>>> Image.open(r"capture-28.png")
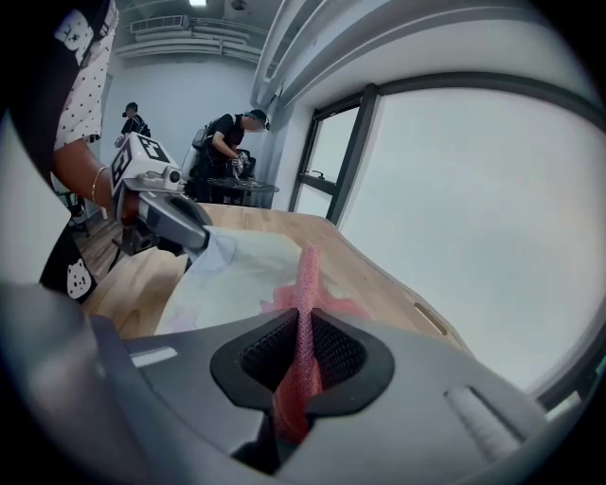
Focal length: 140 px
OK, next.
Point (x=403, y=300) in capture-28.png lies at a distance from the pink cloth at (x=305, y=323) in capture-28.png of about 359mm.
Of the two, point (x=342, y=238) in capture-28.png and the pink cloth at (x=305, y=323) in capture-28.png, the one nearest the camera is the pink cloth at (x=305, y=323) in capture-28.png.
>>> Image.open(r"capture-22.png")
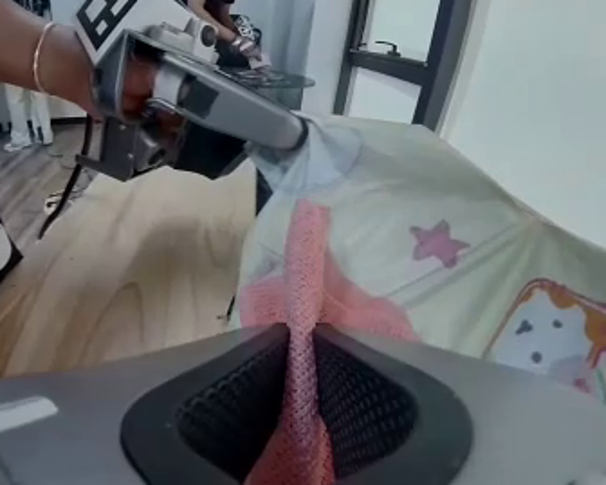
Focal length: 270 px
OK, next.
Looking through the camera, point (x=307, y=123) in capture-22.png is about 163mm away.
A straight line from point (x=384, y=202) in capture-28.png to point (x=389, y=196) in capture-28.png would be 43mm long.
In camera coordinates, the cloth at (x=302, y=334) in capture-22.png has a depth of 110mm.
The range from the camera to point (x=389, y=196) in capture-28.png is 780mm.
